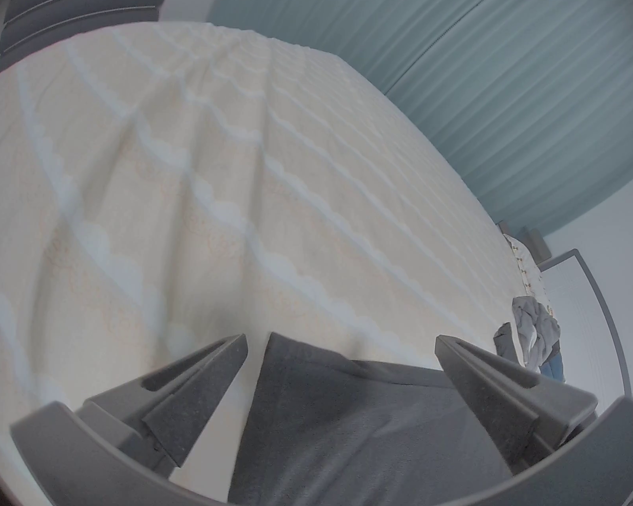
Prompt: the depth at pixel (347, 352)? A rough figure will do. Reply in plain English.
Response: 14 cm, roughly.

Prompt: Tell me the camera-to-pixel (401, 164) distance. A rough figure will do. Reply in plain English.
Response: 38 cm from the camera.

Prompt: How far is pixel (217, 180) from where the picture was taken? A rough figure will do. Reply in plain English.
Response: Its depth is about 14 cm.

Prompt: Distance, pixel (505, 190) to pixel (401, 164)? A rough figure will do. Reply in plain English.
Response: Just about 138 cm.

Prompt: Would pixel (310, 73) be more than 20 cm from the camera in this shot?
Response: yep

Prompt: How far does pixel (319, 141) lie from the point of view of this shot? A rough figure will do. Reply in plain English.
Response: The depth is 24 cm.

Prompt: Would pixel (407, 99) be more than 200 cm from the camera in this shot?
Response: nope

